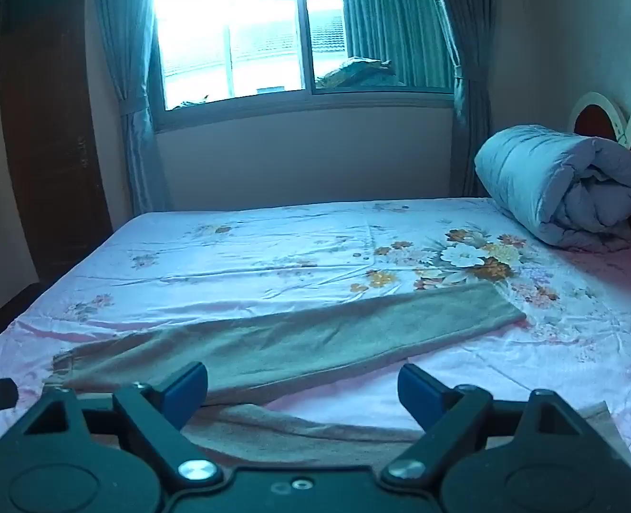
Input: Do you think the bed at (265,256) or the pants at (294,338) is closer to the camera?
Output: The pants.
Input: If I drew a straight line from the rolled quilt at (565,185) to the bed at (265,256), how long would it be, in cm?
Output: 79.4 centimeters.
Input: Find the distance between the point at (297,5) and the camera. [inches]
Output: 57.4 inches.
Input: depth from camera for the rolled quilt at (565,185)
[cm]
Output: 71.6 centimeters.
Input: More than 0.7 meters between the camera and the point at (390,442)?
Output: No.
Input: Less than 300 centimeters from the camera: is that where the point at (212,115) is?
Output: Yes.
